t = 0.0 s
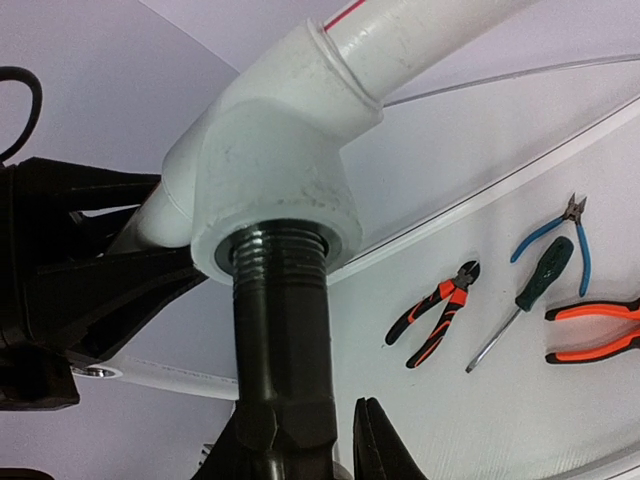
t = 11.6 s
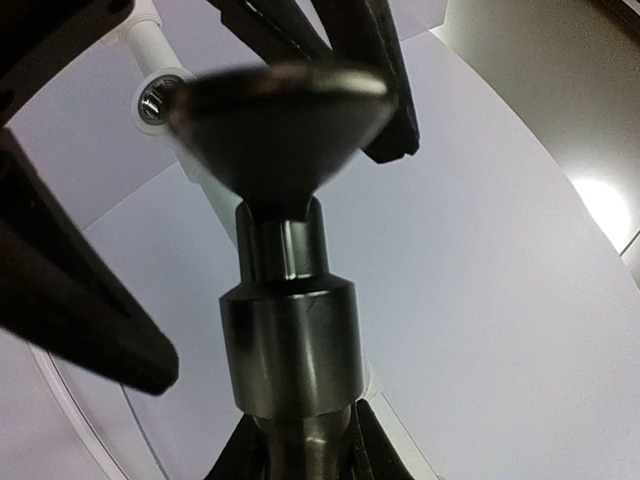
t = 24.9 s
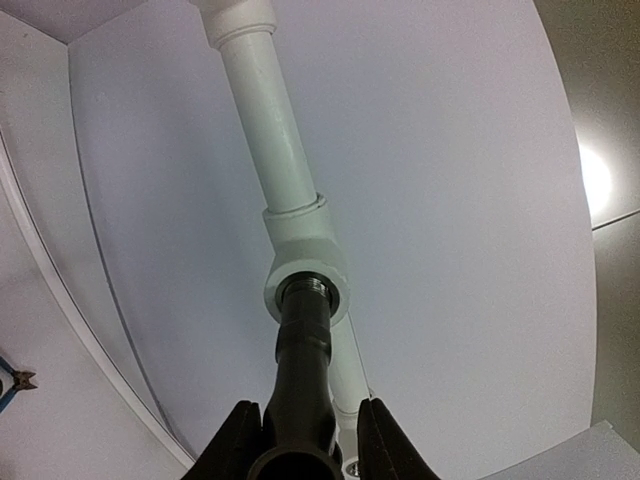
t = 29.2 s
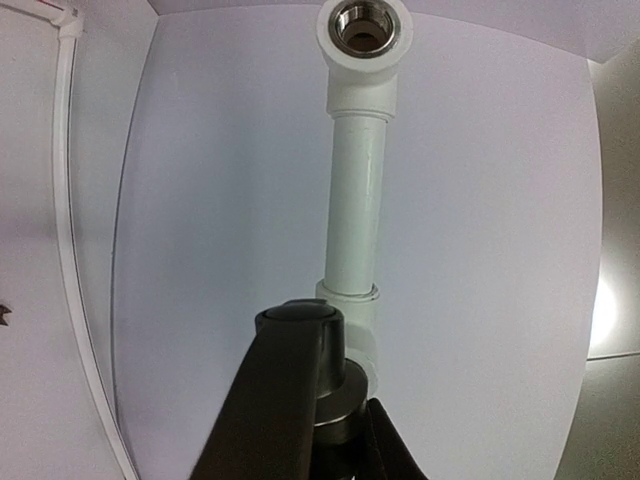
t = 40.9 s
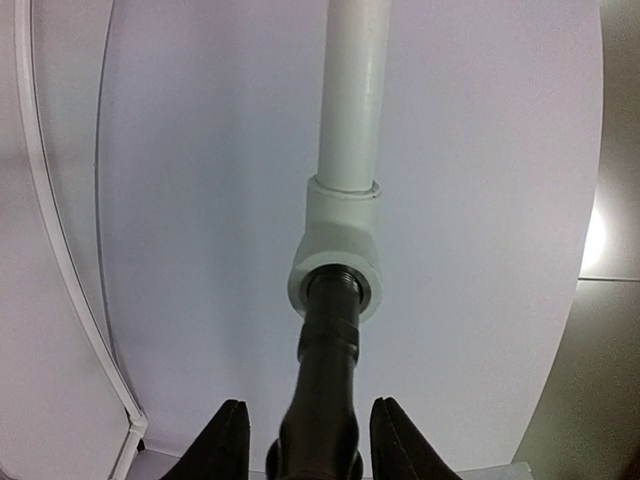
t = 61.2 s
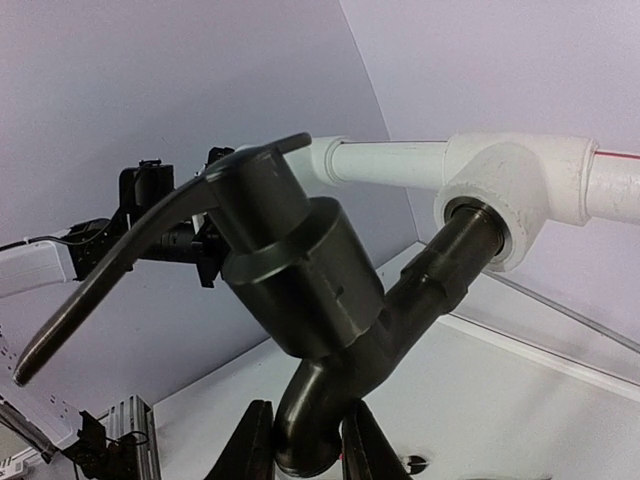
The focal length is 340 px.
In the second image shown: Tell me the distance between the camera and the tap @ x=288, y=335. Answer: 5.8 cm.
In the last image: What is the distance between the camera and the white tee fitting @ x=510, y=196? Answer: 9.5 cm.
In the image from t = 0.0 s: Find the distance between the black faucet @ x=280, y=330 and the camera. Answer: 6.6 cm.
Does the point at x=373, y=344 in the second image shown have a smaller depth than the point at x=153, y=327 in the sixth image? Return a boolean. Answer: True
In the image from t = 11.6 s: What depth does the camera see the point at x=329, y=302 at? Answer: 6.1 cm.
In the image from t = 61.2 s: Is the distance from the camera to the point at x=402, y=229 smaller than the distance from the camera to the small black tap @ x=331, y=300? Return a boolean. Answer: False
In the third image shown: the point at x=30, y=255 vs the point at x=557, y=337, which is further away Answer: The point at x=557, y=337.
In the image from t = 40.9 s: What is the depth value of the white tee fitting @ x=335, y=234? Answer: 13.9 cm.
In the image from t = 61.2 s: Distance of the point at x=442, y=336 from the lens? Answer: 53.0 cm.
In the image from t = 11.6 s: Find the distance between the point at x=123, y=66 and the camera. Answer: 40.2 cm.
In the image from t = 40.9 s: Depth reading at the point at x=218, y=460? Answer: 6.8 cm.
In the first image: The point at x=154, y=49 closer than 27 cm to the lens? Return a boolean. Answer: False
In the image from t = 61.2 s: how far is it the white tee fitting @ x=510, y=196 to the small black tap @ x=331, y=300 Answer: 6.9 cm.
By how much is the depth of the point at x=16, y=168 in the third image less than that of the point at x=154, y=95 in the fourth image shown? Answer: 20.2 cm.
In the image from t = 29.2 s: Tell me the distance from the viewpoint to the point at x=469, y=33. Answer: 53.2 cm.
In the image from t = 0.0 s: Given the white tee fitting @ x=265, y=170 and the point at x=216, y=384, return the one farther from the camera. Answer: The point at x=216, y=384.
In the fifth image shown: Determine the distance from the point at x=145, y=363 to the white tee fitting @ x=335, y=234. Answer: 63.1 cm.
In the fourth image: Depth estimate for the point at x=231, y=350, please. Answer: 53.7 cm.
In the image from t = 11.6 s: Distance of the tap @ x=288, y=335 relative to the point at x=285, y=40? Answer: 6.8 cm.
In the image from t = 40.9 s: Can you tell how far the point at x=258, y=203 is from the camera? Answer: 52.3 cm.
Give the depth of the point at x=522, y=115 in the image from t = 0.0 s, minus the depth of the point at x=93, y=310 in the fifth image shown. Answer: -7.3 cm.
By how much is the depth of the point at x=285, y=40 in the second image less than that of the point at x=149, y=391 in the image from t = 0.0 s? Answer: 43.3 cm.
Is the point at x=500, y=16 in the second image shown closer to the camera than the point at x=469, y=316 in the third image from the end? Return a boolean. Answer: False
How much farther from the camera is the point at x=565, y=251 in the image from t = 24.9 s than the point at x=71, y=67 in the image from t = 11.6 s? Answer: 18.8 cm.
